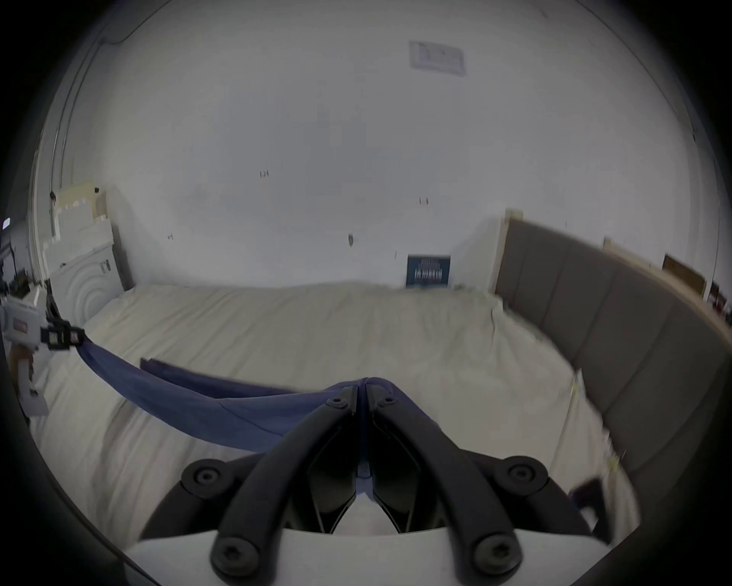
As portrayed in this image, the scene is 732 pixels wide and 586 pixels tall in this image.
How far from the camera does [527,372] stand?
0.361 metres

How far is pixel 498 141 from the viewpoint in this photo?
0.595m

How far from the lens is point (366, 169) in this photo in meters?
0.691

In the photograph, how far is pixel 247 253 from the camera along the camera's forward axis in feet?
2.759

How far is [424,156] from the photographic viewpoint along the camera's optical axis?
25.86 inches

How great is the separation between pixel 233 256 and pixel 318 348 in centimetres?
67.1

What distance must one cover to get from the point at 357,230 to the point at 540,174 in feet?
2.716

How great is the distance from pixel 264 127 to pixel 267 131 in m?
0.026

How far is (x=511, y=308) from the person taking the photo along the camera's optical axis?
60.5cm

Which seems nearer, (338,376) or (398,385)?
(398,385)

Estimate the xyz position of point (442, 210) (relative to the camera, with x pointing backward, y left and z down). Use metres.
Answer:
(-0.738, -0.285, -0.311)

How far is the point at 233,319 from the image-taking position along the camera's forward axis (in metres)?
0.600

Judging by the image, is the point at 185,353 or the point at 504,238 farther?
the point at 504,238

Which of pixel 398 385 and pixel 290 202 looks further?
pixel 290 202

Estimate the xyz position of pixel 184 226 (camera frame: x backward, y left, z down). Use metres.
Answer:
(-0.789, 0.898, -0.330)

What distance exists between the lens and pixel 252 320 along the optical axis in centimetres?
60.3

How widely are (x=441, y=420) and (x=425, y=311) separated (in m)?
0.366

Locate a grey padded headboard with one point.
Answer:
[617,317]
